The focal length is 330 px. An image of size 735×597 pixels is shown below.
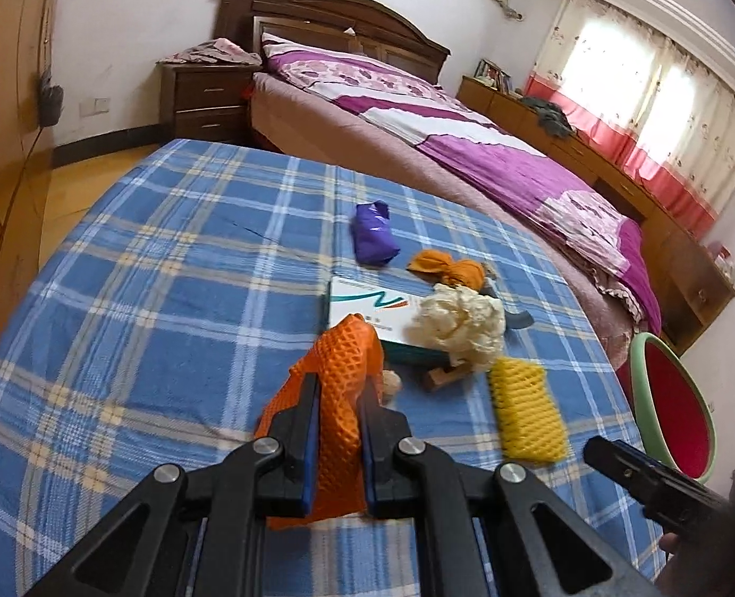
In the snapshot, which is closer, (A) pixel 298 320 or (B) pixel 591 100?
(A) pixel 298 320

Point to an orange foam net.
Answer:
(342, 374)

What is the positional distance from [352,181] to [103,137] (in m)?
1.725

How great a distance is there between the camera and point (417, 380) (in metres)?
0.208

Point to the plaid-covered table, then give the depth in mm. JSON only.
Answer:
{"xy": [145, 277], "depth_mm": 187}

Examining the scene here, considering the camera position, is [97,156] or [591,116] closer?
[97,156]

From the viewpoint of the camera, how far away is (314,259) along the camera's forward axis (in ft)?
0.842

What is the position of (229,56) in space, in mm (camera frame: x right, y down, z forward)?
(-647, -1193, 1162)

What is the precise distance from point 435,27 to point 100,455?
324.6cm

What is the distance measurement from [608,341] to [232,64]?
1.822m

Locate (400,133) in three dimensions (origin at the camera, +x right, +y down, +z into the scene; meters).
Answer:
(0.118, -0.555, 0.996)

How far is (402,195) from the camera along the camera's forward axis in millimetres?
404

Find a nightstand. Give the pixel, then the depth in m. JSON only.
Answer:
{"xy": [204, 96], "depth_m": 1.187}

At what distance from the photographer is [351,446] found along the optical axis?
0.298ft

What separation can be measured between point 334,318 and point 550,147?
3.221 meters

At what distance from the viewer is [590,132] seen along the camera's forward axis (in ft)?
7.874

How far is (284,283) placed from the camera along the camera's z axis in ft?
0.747

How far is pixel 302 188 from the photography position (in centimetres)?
33.4

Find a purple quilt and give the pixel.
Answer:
(454,123)

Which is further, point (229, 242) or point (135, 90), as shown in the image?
point (135, 90)

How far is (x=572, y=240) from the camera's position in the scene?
28.45 inches
